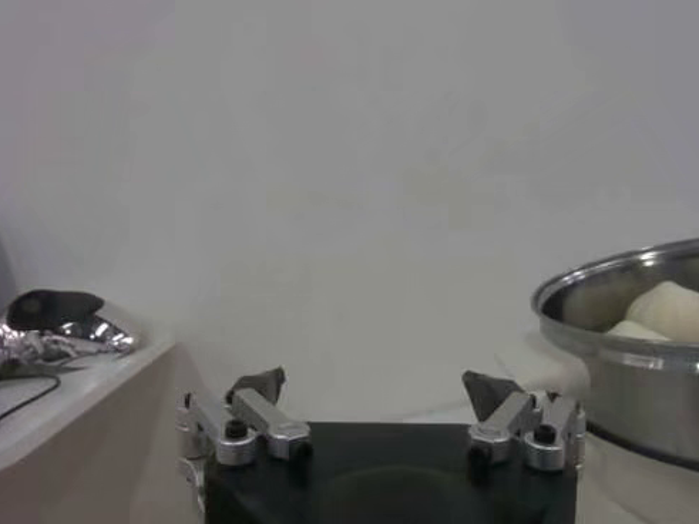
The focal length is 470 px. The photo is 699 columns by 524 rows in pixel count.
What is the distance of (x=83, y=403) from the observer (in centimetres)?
49.1

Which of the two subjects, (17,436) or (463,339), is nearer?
(17,436)

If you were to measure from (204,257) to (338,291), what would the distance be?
8.05 inches

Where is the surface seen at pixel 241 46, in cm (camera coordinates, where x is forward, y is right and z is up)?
(66.0, -15.2, 30.3)

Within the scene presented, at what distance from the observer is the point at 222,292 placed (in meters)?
0.703

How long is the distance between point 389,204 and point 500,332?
0.819ft

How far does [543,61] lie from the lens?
63.2 centimetres

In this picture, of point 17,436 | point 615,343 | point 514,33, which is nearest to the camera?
point 615,343

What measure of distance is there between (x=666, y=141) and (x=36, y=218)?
92.0 cm

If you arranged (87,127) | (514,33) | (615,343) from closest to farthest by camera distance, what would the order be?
(615,343) → (514,33) → (87,127)

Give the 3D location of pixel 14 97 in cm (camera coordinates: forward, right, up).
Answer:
(69.1, -49.1, 24.1)

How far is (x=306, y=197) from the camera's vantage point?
0.677m

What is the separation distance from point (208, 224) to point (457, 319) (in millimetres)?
392

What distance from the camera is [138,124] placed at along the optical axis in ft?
2.238

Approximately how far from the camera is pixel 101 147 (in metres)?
0.690

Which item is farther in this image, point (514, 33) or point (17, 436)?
point (514, 33)

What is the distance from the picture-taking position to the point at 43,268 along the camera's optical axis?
71.7cm

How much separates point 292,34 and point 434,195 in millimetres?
300

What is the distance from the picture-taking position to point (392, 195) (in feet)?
2.195

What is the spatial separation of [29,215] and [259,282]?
364 mm

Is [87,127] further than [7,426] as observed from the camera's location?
Yes

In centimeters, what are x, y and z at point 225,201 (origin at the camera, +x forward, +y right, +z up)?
(68.6, -18.0, 8.8)

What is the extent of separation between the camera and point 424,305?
68.7 cm
